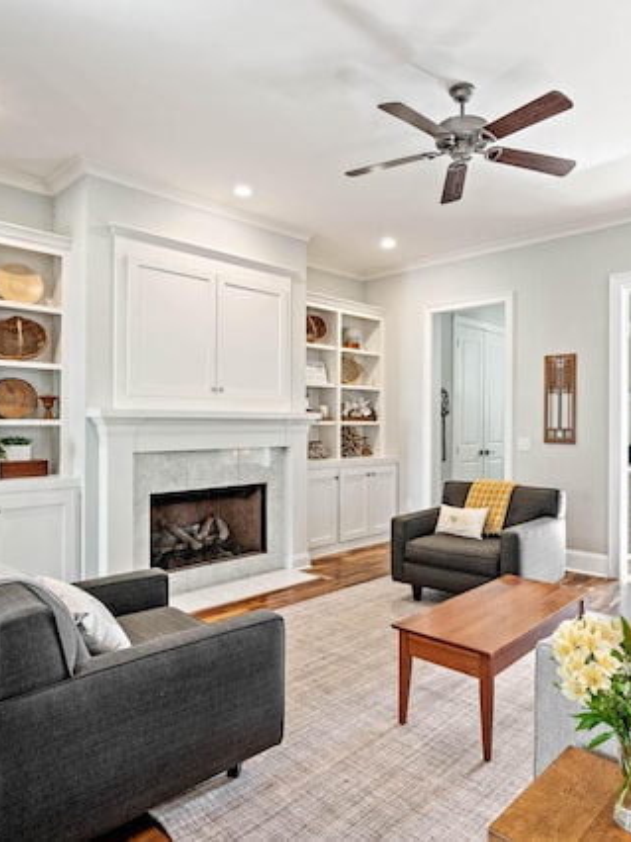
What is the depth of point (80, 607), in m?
1.95
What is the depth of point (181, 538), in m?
4.74
